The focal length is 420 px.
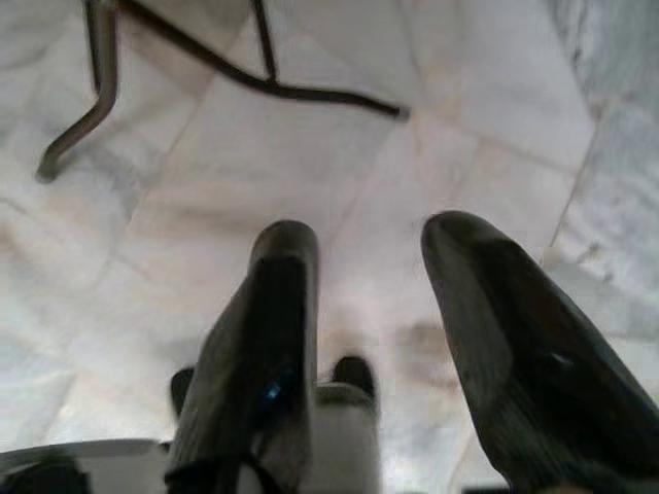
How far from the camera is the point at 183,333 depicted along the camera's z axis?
2.122 feet

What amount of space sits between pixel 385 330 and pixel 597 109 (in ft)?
1.700

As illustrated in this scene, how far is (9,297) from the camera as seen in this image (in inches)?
26.34

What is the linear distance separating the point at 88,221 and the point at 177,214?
0.498 feet

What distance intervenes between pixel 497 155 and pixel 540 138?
0.260ft

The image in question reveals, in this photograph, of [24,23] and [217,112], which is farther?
[24,23]

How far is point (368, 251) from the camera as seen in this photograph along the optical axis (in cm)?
66.1

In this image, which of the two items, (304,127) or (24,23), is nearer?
(304,127)

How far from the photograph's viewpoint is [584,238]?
0.661 metres

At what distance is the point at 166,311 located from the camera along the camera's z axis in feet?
2.147

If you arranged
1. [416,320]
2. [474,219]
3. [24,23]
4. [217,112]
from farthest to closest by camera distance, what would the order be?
[24,23]
[217,112]
[416,320]
[474,219]

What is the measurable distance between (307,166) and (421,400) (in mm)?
408

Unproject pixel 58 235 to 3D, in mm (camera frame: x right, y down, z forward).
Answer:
(-452, -16, 685)

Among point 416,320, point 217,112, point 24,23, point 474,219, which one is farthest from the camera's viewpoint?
point 24,23

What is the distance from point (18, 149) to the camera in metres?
0.722

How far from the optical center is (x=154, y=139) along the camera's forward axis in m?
0.709

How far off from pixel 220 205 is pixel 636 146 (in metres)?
0.693

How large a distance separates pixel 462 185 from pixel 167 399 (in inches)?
22.47

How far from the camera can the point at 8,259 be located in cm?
68.1

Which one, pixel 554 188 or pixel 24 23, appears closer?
pixel 554 188

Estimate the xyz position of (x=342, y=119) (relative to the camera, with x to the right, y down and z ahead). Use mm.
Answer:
(19, -210, 704)

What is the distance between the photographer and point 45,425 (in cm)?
63.2

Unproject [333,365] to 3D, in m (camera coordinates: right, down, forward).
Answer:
(0.003, 0.183, 0.628)
